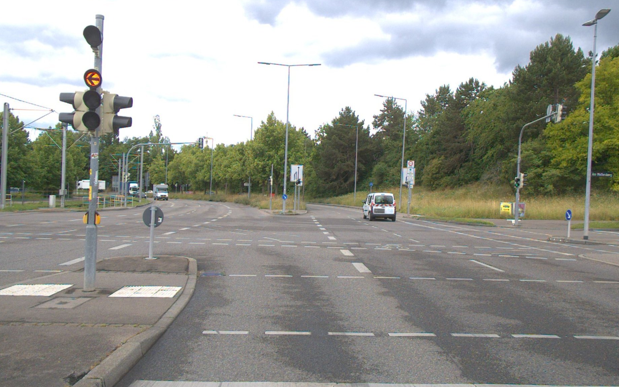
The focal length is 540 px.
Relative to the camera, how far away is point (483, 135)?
197 feet

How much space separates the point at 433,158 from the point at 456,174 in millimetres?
7985

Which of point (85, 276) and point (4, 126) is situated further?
point (4, 126)

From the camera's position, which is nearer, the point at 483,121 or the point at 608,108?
the point at 608,108

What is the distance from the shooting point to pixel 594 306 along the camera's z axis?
778 centimetres

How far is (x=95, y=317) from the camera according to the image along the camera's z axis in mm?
6396

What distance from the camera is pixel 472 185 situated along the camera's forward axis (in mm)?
66901

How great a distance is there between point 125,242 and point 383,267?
28.1 ft

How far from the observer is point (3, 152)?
66328 mm

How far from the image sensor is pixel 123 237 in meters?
18.3

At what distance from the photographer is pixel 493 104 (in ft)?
215

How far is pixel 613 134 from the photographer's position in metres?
45.6

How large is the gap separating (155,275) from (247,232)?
12.4 metres

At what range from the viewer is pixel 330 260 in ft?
41.1

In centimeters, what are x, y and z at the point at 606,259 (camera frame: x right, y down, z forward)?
(750, 159, 1361)

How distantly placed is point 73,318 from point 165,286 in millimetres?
2313

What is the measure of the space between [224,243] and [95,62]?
9049mm

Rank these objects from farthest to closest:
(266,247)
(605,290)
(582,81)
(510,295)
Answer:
1. (582,81)
2. (266,247)
3. (605,290)
4. (510,295)

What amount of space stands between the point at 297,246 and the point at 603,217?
29691mm

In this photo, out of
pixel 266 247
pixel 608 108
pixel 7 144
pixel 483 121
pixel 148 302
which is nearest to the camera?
pixel 148 302

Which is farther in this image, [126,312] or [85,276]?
[85,276]

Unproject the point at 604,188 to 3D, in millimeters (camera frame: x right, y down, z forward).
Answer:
(26078, -412, 47706)

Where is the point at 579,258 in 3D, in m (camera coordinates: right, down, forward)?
(7.03, 1.61, 14.05)
